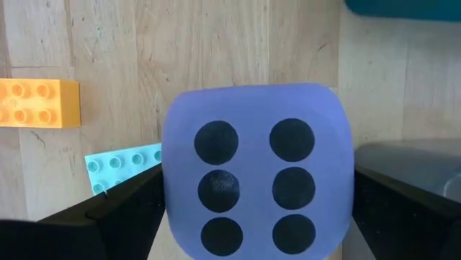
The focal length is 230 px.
Quick one: lateral offset from the jaws to the pale teal plate at pixel 123,167 in cm? Leave out the unit. Count right as positive.
-8.6
Distance from the jaw tips to the pale teal plate at pixel 123,167 along the approach axis in cm? Leave out the unit.
4.7
Is the purple die at pixel 257,189 less than 1 cm from where the fingers end? Answer yes or no.
no
